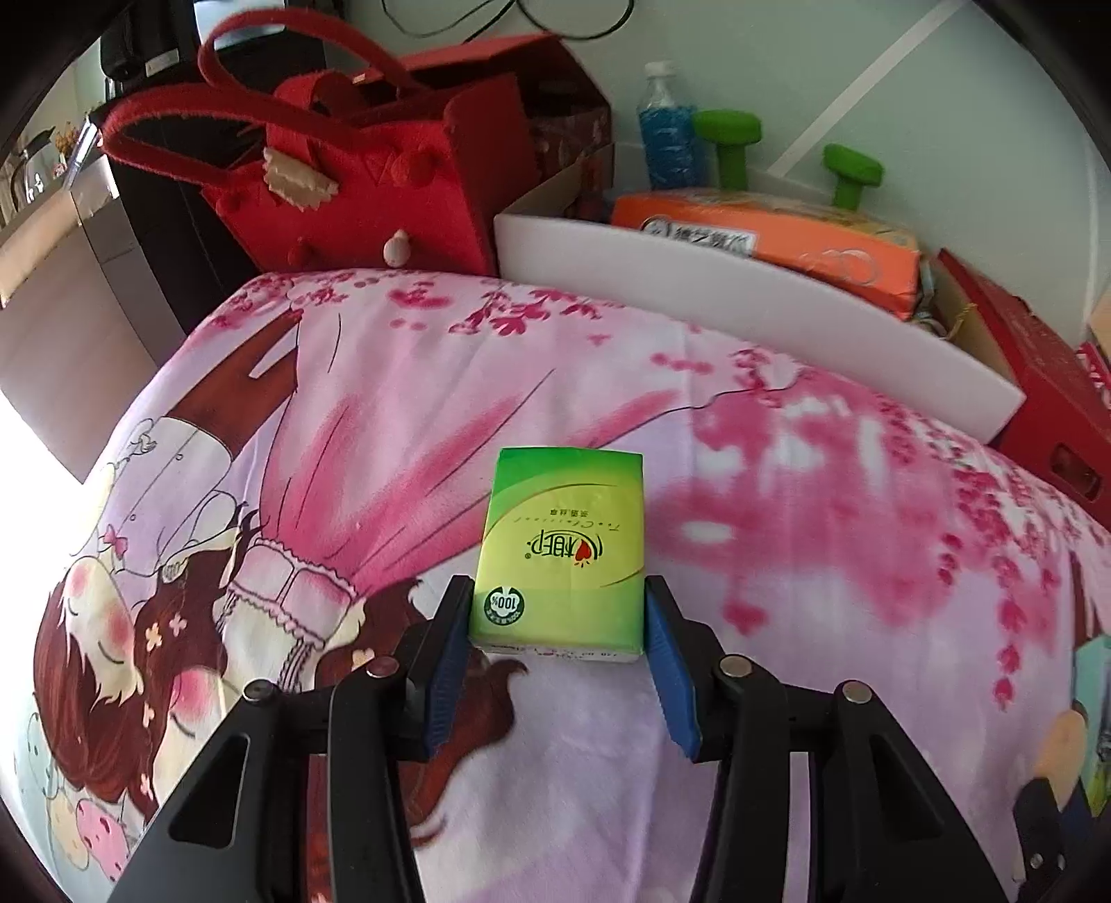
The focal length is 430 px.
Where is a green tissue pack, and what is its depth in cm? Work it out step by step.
Position in the image: (561, 559)
Opposite edges: (481, 546), (643, 558)
Apparent span = √((643 − 481)² + (558 − 546)²) = 162 px
Actual span ≈ 4.5 cm
Depth = focal length × actual span / apparent span = 430 × 4.5 / 162 = 11.9 cm
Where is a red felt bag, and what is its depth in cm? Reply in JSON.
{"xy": [425, 164], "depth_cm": 19.1}
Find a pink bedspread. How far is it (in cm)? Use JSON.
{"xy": [295, 484], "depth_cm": 16.7}
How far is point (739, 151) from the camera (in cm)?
31.9
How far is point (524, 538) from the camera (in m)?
0.12
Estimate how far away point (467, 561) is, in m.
0.15
